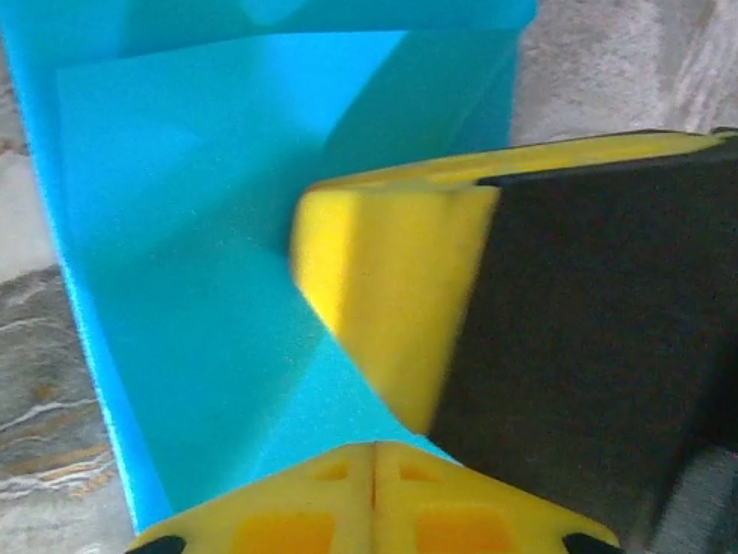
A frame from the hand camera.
**Length of the straight line joining the point at 393,127 and the paper at pixel 219,192? In mm, please.**
They're about 36 millimetres apart.

**what is distance of the paper at pixel 219,192 to the camera
In mm, please.**
That's 89 millimetres.

**Looking at this photo, what's the depth of the point at 166,201? In mm, please.**
I'd estimate 84 millimetres.

**What is the distance between the camera and the point at 393,127? In mm, please.**
108 millimetres.

**If you stretched a string from the point at 450,343 straight to the point at 394,314, how long would it be? In mm, please.**
Around 9 millimetres, point to point.

**Is the separation between the point at 568,106 and the camera under 60 millimetres?**
nope

**Does the camera see the point at 267,249 at a greater distance than the point at 450,343?**
yep

